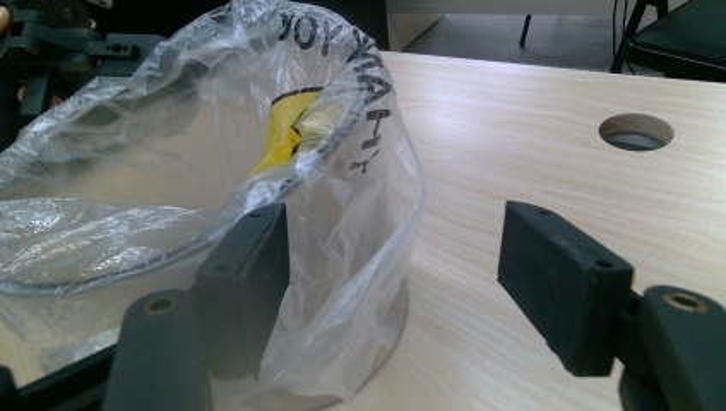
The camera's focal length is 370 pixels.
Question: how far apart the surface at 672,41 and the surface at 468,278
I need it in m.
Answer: 0.875 metres

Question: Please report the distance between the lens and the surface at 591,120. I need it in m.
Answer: 0.322 metres

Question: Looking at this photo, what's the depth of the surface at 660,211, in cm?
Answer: 24.5 centimetres

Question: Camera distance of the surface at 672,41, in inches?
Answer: 30.5 inches

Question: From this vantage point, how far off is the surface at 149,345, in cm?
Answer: 5.4 centimetres

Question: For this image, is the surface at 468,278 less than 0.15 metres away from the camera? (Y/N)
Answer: N

